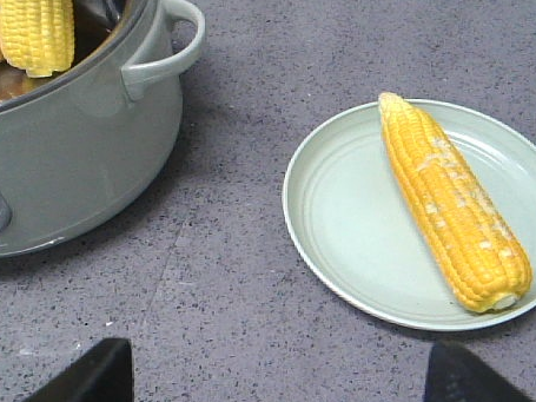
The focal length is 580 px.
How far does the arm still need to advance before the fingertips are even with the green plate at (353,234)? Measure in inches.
10.9
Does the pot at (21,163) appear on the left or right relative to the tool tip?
left
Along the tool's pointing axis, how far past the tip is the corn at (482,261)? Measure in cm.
21.4
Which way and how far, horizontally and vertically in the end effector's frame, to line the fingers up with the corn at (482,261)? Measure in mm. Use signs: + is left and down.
[-117, 66]
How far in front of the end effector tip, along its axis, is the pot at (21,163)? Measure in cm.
21.1
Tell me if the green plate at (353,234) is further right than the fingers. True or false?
true
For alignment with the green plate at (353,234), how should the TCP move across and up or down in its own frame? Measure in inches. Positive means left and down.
[-2.0, 2.8]
